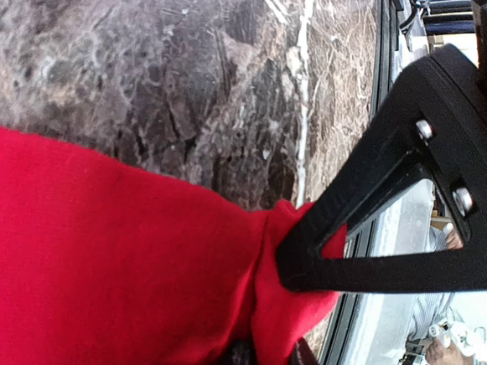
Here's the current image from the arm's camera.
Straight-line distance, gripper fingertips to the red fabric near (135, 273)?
The gap is 0.056m.
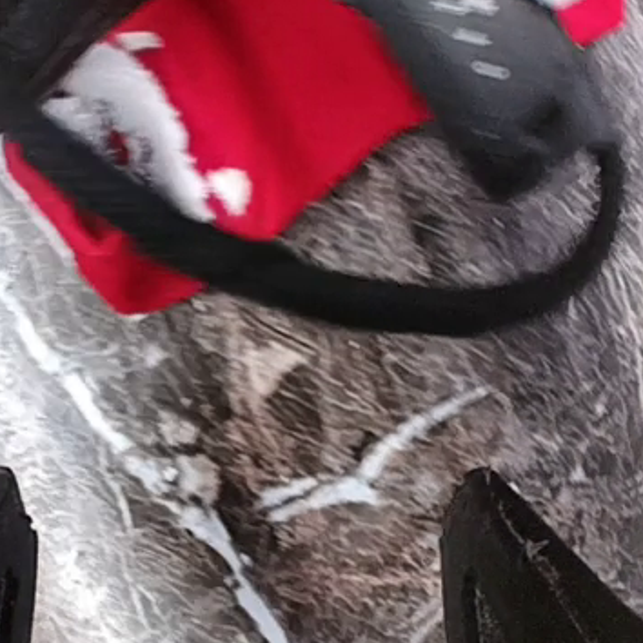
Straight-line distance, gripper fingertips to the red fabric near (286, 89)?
The gap is 0.110m.
